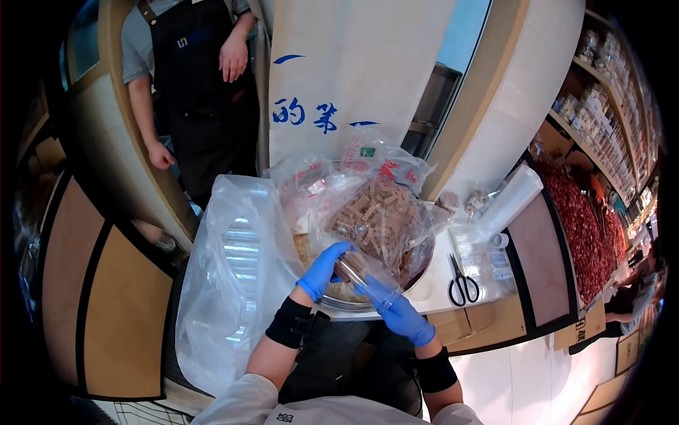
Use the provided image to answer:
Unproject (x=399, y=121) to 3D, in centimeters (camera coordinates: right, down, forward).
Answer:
(19.3, -31.1, 69.7)

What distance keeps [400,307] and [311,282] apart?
17.4 cm

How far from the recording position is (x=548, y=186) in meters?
0.511

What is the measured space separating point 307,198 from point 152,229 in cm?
80.9

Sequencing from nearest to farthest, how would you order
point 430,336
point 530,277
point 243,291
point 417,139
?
point 430,336
point 243,291
point 530,277
point 417,139

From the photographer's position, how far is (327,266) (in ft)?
1.312

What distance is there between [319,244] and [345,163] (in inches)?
10.51

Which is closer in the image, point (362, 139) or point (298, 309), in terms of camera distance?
point (298, 309)

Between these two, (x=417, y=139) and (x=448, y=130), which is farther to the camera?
(x=417, y=139)

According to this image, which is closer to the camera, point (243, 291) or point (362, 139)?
point (243, 291)

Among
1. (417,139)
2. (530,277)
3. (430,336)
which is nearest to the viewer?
(430,336)

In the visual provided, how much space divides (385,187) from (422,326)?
1.273 feet

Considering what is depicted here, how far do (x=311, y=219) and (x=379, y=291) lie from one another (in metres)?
0.262

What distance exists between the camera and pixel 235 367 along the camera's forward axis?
310mm

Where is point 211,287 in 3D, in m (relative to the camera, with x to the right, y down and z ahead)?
(-0.307, 0.179, 0.416)

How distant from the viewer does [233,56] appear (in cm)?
42.8

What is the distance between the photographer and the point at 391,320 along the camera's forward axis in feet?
1.173

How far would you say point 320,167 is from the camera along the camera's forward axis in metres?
0.667

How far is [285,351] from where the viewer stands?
0.332 metres

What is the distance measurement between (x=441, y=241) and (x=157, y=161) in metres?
0.963

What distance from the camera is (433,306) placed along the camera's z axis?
1.730 feet

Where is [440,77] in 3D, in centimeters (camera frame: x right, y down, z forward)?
(36.0, -49.3, 63.7)

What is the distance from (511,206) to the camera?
591 millimetres
